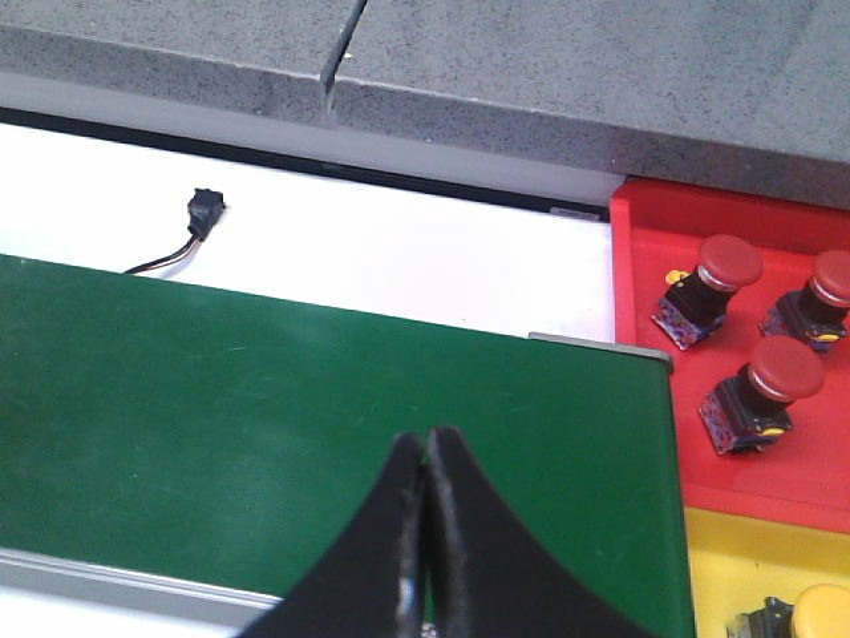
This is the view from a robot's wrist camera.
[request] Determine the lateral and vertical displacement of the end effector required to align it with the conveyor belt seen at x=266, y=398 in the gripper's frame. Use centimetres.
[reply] Left: 8.0 centimetres and down: 8.4 centimetres.
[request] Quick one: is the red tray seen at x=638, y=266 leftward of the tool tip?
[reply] No.
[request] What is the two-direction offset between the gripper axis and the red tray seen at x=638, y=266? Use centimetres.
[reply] Right: 15.4 centimetres and down: 7.3 centimetres.
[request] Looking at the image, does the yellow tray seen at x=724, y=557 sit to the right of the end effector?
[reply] Yes.
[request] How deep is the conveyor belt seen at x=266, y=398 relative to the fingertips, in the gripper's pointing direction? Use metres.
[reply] 0.185 metres.
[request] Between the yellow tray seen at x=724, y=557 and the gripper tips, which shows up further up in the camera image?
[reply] The gripper tips.
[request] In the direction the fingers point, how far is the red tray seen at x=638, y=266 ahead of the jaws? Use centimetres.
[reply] 36.5 centimetres.
